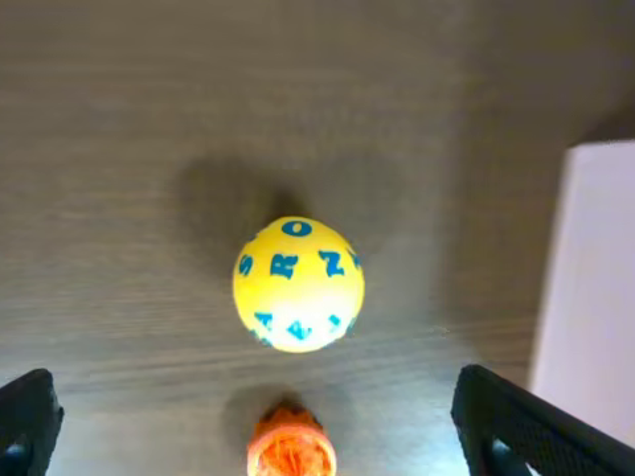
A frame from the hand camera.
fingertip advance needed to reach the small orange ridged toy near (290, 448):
9.7 cm.
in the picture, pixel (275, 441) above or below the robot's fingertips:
Below.
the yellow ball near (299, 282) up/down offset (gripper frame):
Down: 2.9 cm.
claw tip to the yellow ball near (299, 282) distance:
9.8 cm.
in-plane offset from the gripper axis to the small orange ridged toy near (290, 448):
Right: 1.7 cm, then down: 14.4 cm.
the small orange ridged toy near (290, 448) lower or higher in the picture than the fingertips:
Lower.
